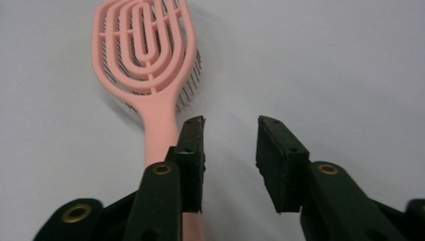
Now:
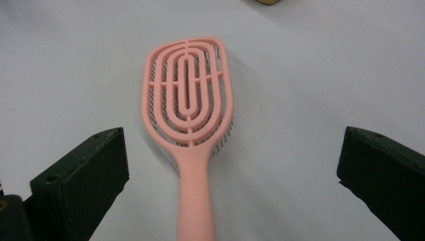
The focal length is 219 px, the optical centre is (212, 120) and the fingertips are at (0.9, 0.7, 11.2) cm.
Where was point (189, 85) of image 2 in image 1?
[146, 31]
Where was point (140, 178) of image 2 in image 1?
[106, 143]
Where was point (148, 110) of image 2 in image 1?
[102, 64]
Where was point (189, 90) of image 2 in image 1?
[146, 36]
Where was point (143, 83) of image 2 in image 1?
[93, 36]
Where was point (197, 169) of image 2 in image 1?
[163, 116]
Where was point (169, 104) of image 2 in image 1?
[125, 54]
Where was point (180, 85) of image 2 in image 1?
[136, 33]
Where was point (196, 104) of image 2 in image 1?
[155, 48]
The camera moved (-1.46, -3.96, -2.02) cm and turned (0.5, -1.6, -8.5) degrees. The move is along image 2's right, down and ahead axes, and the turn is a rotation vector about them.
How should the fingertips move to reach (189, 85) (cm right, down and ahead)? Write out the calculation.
Match in image 1: (146, 31)
Lens distortion: small
With the camera's turn undone = (146, 31) rotated by (-0.5, 1.6, 8.5) degrees = (166, 26)
Disparity in y = 26 - 85 = -59 px
Pixels from centre = 26 - 120 = -94 px
Depth = (focal length * move down - pixels from centre * move ahead) / disparity = (219 * (-3.96) - (-94) * (-2.02)) / (-59) = (-867.24 - 189.88) / (-59) = -1057.12 / (-59) = 17.9 cm
Right of the camera = (x - centre x) * depth / focal length = (189 - 212) * 17.9 / 219 = -1.9 cm
Down from the camera = (y - centre y) * depth / focal length = (85 - 120) * 17.9 / 219 = -2.9 cm
Offset = (right, down, depth) - fingertips = (-1.9, -2.9, 17.9) - (0.9, 0.7, 11.2) = (-2.8, -3.6, 6.7) cm
Between the fingers? no
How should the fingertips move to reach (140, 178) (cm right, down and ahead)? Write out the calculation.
Match in image 1: (106, 143)
Lens distortion: small
With the camera's turn undone = (106, 143) rotated by (-0.5, 1.6, 8.5) degrees = (111, 129)
Disparity in y = 129 - 178 = -49 px
Pixels from centre = 129 - 120 = 9 px
Depth = (focal length * move down - pixels from centre * move ahead) / disparity = (219 * (-3.96) - 9 * (-2.02)) / (-49) = (-867.24 - (-18.18)) / (-49) = -849.06 / (-49) = 17.3 cm
Right of the camera = (x - centre x) * depth / focal length = (140 - 212) * 17.3 / 219 = -5.7 cm
Down from the camera = (y - centre y) * depth / focal length = (178 - 120) * 17.3 / 219 = 4.6 cm
Offset = (right, down, depth) - fingertips = (-5.7, 4.6, 17.3) - (0.9, 0.7, 11.2) = (-6.6, 3.9, 6.1) cm
Between the fingers? no
